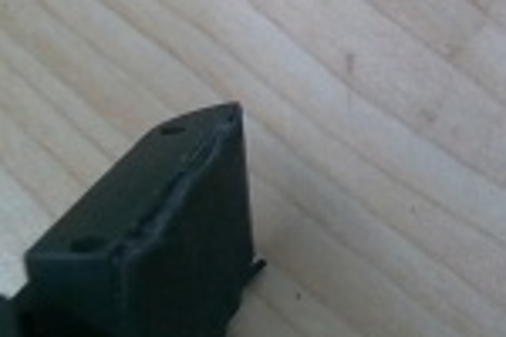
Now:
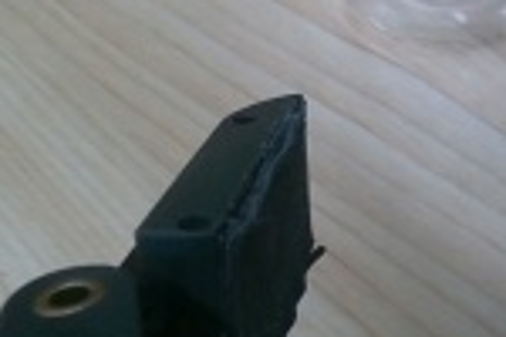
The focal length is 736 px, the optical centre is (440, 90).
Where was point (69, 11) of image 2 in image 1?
out of view
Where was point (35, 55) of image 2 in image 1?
out of view
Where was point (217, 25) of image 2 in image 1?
out of view
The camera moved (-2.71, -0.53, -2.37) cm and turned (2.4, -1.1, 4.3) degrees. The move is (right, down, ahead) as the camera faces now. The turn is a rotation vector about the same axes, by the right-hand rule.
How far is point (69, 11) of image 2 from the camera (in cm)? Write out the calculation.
In image 1: out of view, so can't triangulate
Depth ≈ 16.4 cm
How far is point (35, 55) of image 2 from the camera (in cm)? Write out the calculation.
In image 1: out of view, so can't triangulate
Depth ≈ 15.8 cm
